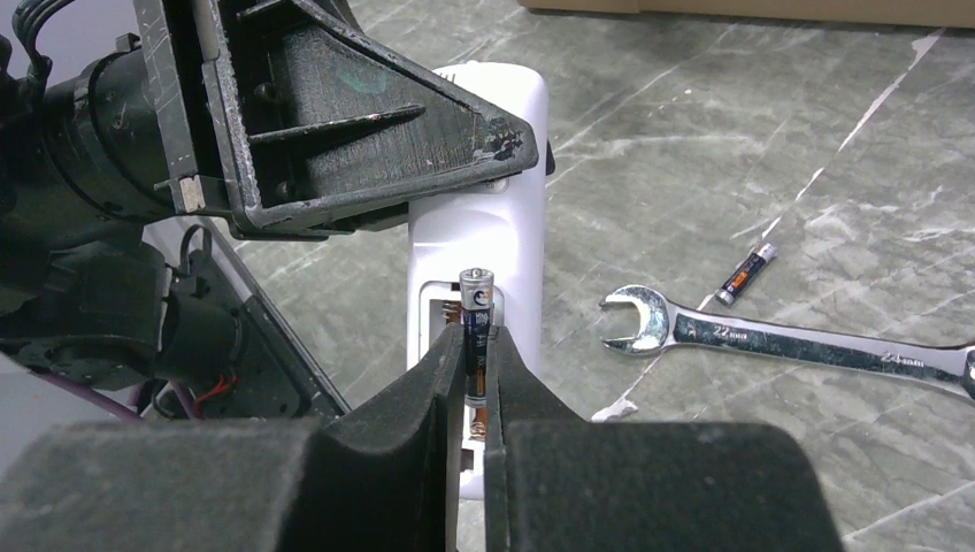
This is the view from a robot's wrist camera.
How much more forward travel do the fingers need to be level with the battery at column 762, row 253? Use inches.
approx. 4.4in
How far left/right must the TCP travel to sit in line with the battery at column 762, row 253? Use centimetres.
right 15.8cm
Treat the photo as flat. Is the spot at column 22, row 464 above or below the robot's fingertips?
below
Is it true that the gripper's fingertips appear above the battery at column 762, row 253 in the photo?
no
